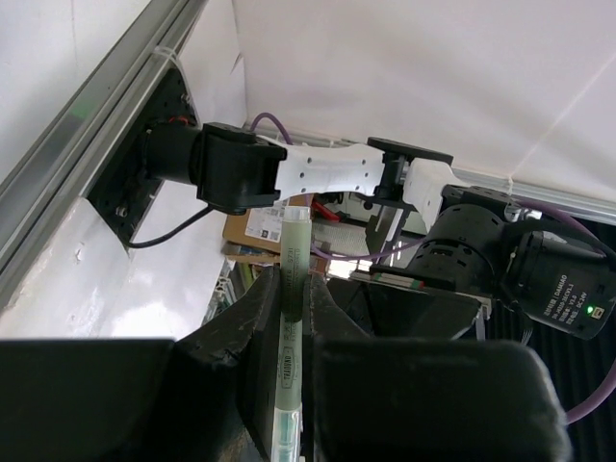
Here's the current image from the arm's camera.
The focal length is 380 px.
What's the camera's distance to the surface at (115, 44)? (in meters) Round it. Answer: 0.34 m
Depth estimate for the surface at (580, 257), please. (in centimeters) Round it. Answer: 24 cm
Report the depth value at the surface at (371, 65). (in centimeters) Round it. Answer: 60 cm
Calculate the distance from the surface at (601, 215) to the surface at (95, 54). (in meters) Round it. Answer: 0.87 m
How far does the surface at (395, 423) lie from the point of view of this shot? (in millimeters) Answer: 29 mm
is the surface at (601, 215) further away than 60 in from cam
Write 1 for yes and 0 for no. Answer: 0
